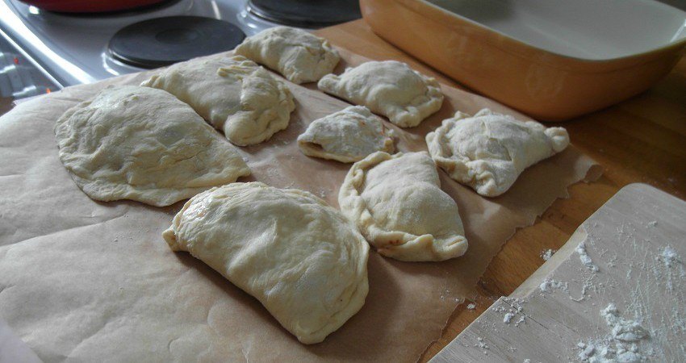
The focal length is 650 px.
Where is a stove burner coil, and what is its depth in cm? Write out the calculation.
Location: (172, 40)
Edges: (107, 48), (244, 34)
Span in pixels = sqrt((244 - 107)**2 + (48 - 34)**2) = 138 px
Physical span ~ 17.1 cm
Depth = focal length * physical span / span in pixels = 650 * 17.1 / 138 = 80.5 cm
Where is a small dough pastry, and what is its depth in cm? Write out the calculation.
Location: (278, 253)
Edges: (186, 203), (364, 300)
Span in pixels = sqrt((364 - 186)**2 + (300 - 203)**2) = 203 px
Physical span ~ 16.1 cm
Depth = focal length * physical span / span in pixels = 650 * 16.1 / 203 = 51.6 cm
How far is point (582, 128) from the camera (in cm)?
74.7
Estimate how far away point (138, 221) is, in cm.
56.4
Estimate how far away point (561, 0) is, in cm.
84.9
